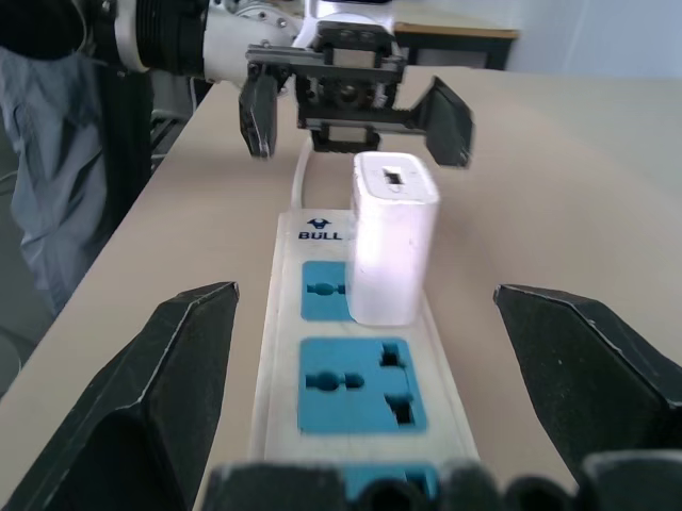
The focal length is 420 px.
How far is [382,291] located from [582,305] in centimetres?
6.9

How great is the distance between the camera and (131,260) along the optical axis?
220 millimetres

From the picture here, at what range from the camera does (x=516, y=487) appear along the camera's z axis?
1.97 inches

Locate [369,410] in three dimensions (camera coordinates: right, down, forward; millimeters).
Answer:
(10, 44, 118)

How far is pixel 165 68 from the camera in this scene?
28.9 centimetres

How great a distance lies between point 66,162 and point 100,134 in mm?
77

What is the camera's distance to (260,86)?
0.19 metres

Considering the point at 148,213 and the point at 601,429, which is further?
the point at 148,213

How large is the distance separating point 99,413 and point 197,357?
20 millimetres

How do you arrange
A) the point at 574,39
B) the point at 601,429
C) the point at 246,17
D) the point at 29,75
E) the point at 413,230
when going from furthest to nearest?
the point at 574,39 > the point at 29,75 > the point at 246,17 > the point at 413,230 > the point at 601,429

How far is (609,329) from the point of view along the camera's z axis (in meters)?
0.07

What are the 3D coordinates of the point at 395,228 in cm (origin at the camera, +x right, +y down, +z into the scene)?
(1.8, -0.8, 12.6)

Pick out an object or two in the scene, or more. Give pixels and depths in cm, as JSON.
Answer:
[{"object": "charger", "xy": [395, 240], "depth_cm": 12.8}]

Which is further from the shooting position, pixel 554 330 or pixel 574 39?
pixel 574 39

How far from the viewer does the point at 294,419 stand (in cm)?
11.5

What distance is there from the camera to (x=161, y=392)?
0.06 metres

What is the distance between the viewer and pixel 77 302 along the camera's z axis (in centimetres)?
19.2

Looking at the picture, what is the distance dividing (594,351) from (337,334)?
0.276 ft
